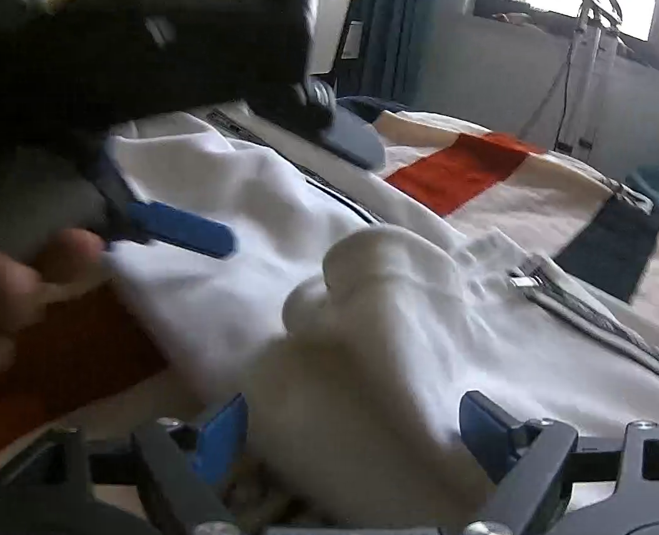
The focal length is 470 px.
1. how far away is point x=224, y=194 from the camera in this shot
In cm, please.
approximately 33.4 centimetres
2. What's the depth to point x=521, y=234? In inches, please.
approximately 17.0 inches
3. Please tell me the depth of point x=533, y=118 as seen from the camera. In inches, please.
approximately 55.4 inches
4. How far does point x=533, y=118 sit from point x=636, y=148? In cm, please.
approximately 38.9 centimetres
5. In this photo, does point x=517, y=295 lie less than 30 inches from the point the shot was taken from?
yes
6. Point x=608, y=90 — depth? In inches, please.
approximately 52.4 inches
